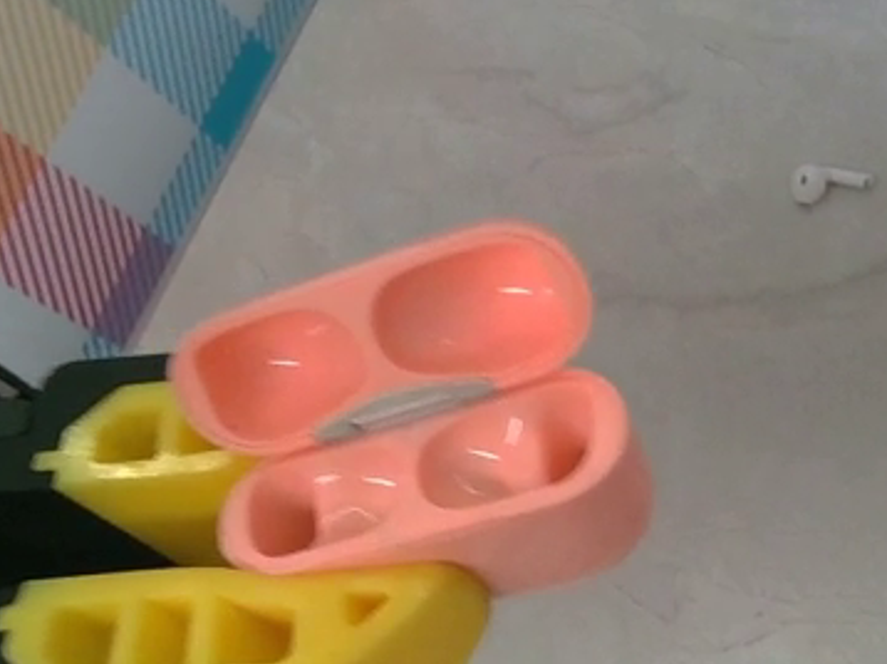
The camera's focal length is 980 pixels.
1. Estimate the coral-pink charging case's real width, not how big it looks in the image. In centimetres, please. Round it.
approximately 6 cm
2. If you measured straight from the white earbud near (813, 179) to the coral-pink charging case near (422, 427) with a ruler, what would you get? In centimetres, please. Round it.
approximately 34 cm
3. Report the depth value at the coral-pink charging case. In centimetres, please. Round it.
approximately 14 cm
